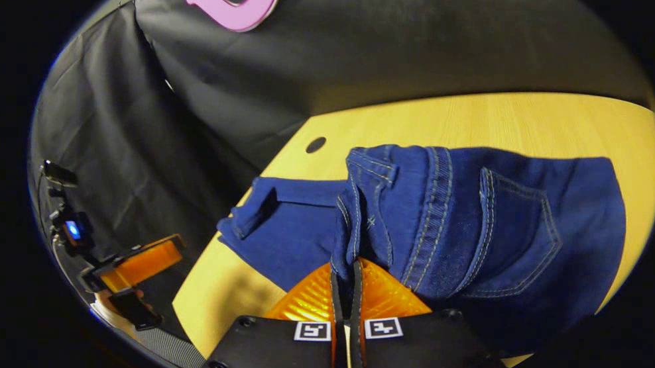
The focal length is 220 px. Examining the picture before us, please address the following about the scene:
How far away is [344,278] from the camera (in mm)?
114

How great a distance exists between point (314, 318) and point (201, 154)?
0.847 meters

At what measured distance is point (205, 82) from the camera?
1.638 feet

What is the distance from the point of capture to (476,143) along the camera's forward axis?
231 mm

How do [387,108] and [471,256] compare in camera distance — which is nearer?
[471,256]

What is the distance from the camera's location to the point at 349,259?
0.125 meters

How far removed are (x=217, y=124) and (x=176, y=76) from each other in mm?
265

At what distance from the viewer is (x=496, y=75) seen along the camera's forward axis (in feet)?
0.753

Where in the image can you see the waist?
(385, 204)

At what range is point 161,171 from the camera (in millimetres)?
625

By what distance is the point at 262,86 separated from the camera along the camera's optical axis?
1.544ft

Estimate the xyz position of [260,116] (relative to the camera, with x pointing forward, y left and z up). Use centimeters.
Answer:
(57.6, 20.0, 21.9)

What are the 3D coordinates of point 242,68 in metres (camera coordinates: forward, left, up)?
(0.428, 0.218, 0.319)

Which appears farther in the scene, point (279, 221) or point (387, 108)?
point (387, 108)

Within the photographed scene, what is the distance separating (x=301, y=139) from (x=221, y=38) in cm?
37.3

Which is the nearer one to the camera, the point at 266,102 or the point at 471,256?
the point at 471,256

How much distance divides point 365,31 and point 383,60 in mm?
71

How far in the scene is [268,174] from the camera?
48.5 cm
